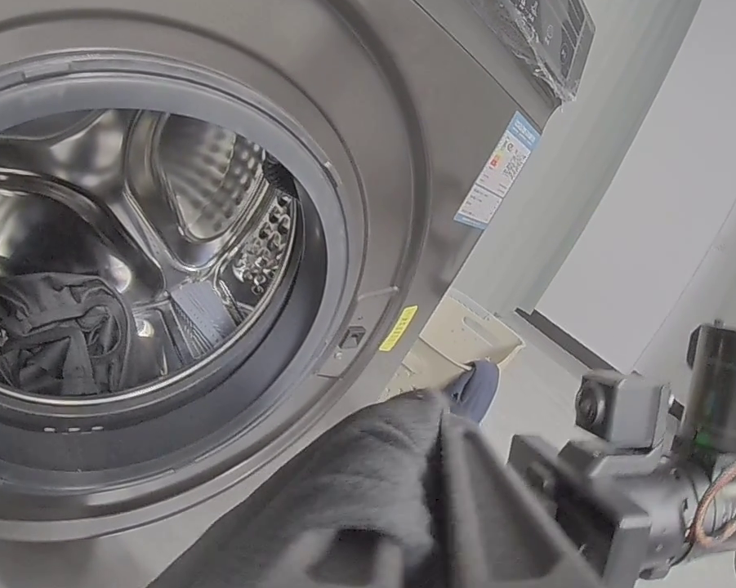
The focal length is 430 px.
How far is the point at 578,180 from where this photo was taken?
1.864m

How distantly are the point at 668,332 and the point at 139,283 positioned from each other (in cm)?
260.0

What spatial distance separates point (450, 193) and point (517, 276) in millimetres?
1874

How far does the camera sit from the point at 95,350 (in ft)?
1.337

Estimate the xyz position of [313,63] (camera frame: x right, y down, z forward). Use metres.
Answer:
(-0.032, -0.121, 0.204)

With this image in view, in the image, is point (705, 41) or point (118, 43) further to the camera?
point (705, 41)

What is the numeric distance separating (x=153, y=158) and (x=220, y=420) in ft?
0.985

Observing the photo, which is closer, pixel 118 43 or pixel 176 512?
pixel 118 43

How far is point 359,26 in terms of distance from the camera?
0.197m

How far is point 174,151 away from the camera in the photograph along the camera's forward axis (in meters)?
0.464

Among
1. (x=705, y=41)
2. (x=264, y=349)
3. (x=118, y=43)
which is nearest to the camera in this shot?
(x=118, y=43)

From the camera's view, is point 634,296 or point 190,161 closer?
point 190,161

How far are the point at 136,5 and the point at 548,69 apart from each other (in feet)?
0.985

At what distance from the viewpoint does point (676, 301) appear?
80.87 inches

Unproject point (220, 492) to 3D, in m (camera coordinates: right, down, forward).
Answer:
(-0.145, 0.197, 0.405)

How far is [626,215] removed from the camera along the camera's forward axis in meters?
2.155

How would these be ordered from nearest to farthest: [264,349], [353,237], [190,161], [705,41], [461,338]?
[353,237] < [264,349] < [190,161] < [461,338] < [705,41]

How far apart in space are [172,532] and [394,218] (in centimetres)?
38.6

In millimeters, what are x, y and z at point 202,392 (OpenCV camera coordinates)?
(-152, 94, 390)

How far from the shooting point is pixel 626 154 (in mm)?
2117

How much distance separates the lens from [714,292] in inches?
77.77

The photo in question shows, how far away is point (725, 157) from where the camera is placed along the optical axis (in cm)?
180.1

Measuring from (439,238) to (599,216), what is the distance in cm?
231.2
